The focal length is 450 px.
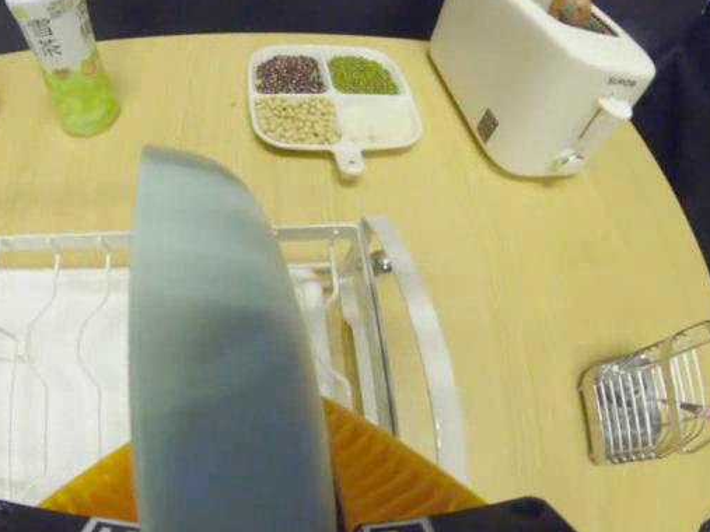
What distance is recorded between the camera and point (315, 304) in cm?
31.3

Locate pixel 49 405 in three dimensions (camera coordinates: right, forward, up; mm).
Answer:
(-196, 238, -114)

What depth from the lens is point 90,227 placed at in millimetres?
318

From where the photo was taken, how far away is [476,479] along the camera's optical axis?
0.895 ft

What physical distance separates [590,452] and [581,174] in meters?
0.340

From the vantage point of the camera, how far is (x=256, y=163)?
389 millimetres

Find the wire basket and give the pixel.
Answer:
(654, 399)

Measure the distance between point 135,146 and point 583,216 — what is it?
456 mm

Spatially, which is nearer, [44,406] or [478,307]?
[44,406]

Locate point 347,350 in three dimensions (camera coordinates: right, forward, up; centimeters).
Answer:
(-0.3, 30.7, -6.7)

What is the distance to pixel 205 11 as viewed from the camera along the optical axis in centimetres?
47.5

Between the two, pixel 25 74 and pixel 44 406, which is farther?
pixel 25 74

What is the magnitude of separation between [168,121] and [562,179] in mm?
422

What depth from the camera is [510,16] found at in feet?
1.041

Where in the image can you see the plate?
[224,415]

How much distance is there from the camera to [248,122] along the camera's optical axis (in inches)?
16.31

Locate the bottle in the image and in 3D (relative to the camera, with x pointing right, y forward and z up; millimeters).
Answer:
(60, 58), at (-229, 267, 192)

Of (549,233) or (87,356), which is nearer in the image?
(87,356)

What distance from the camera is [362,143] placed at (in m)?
0.403

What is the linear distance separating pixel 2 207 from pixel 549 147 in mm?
503
